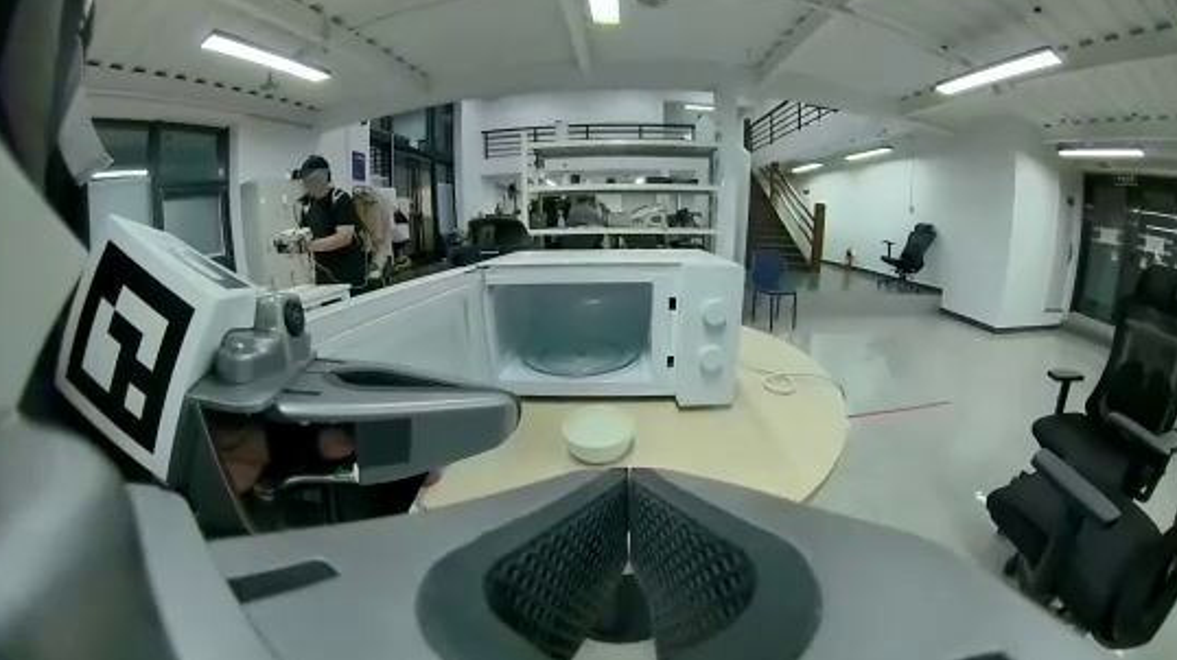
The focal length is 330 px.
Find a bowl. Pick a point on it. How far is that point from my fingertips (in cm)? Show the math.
Where the fingertips would meet: at (614, 463), depth ≈ 10.7 cm
Bowl: at (600, 433), depth ≈ 43.9 cm
Forward = object depth - fingertip depth = 43.9 - 10.7 = 33.2 cm
Right of the fingertips ≈ -4.0 cm
Down from the fingertips ≈ 12.0 cm
Distance = sqrt(forward^2 + right^2 + down^2) = sqrt(33.2^2 + (-4.0)^2 + 12.0^2) = 35.5 cm
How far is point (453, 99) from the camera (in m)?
3.22
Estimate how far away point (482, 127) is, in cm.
518.9
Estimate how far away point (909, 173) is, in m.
4.02
